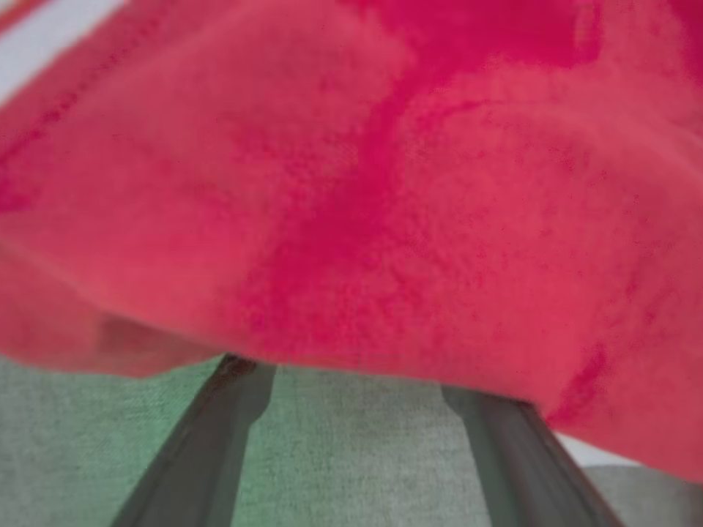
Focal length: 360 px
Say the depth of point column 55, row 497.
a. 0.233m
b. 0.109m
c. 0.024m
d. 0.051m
b.
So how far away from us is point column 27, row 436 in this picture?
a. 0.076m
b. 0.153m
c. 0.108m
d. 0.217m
c.
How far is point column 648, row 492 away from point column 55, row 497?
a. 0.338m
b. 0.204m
b.
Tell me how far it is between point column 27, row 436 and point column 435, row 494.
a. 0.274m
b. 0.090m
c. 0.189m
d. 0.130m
d.
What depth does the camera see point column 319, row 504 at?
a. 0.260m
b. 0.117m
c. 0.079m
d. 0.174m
b.
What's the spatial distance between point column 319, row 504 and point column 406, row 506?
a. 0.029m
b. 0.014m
a.
